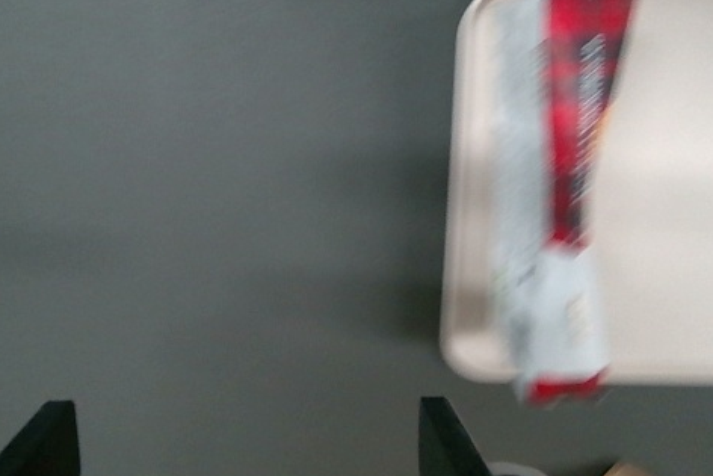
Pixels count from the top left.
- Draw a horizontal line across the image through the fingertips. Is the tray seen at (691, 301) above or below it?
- above
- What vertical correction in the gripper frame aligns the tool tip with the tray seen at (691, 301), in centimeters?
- down by 4.3 cm
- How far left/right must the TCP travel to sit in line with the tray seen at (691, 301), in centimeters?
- right by 28.7 cm
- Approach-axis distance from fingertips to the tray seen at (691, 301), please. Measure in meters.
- about 0.224 m
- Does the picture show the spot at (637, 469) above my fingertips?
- no
